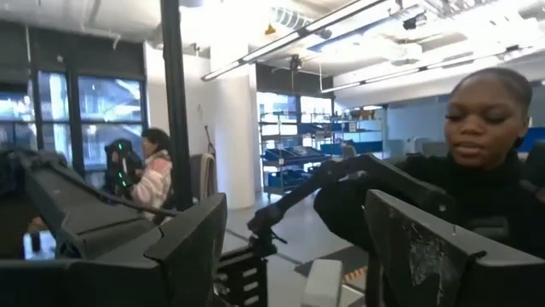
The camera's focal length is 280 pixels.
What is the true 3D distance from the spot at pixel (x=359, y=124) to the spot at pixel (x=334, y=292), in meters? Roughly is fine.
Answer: approx. 4.9m
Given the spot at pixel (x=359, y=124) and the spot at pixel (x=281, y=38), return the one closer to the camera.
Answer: the spot at pixel (x=281, y=38)
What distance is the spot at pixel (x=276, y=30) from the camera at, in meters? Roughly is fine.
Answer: approx. 4.1m
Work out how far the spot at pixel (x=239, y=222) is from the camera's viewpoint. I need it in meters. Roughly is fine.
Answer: approx. 4.1m
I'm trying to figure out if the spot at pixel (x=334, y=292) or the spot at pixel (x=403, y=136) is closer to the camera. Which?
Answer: the spot at pixel (x=334, y=292)
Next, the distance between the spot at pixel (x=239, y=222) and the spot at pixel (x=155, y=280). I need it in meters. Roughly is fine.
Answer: approx. 4.2m
